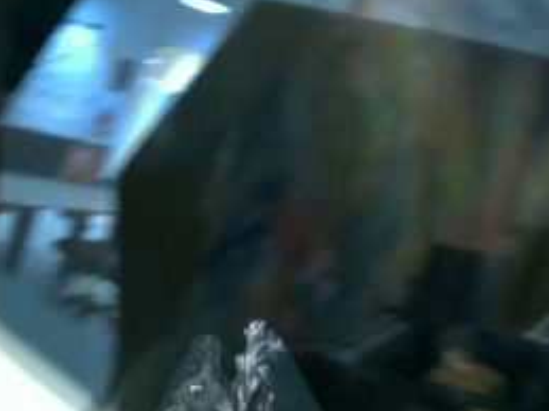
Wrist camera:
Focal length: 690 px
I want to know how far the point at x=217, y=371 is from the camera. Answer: ~8.4 cm
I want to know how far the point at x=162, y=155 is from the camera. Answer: ~88.6 cm
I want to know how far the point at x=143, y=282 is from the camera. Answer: ~78.0 cm
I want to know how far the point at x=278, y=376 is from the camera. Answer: ~8.2 cm
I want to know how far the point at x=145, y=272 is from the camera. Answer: ~78.5 cm
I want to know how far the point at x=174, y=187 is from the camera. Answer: ~89.1 cm
